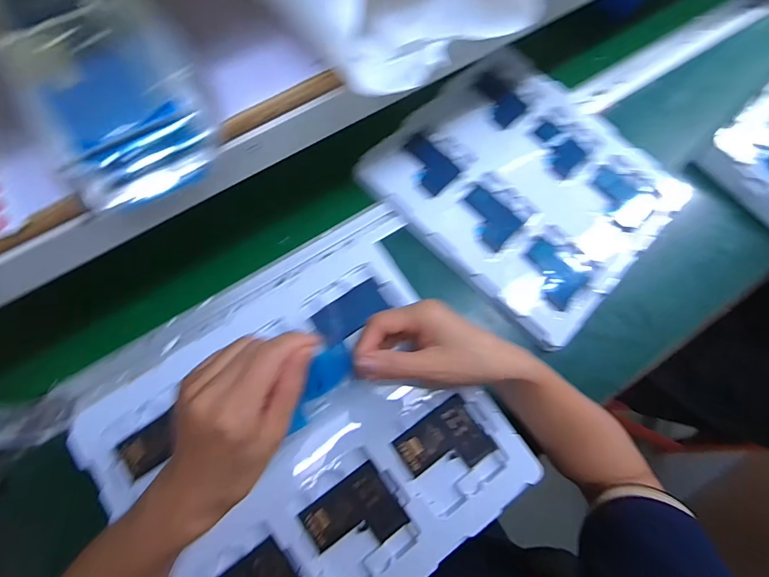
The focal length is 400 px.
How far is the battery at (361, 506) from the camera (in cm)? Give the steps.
Opposite edges: (315, 547), (389, 490)
Physical span: about 8.1 cm
Span in the image = sqrt((389 - 315)^2 + (547 - 490)^2) = 93 px
Distance = focal length * physical span / span in the image = 400 * 8.1 / 93 = 34.8 cm
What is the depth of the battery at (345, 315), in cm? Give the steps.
Opposite edges: (318, 332), (380, 287)
Physical span: about 7.6 cm
Span in the image = sqrt((380 - 318)^2 + (332 - 287)^2) = 77 px
Distance = focal length * physical span / span in the image = 400 * 7.6 / 77 = 39.5 cm
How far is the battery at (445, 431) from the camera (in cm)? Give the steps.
Opposite edges: (409, 471), (475, 421)
Physical span: about 7.6 cm
Span in the image = sqrt((475 - 409)^2 + (471 - 421)^2) = 83 px
Distance = focal length * physical span / span in the image = 400 * 7.6 / 83 = 36.6 cm
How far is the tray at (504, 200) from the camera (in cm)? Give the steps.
Opposite edges: (419, 108), (621, 280)
Physical span: about 33.5 cm
Span in the image = sqrt((621 - 419)^2 + (280 - 108)^2) = 265 px
Distance = focal length * physical span / span in the image = 400 * 33.5 / 265 = 50.6 cm
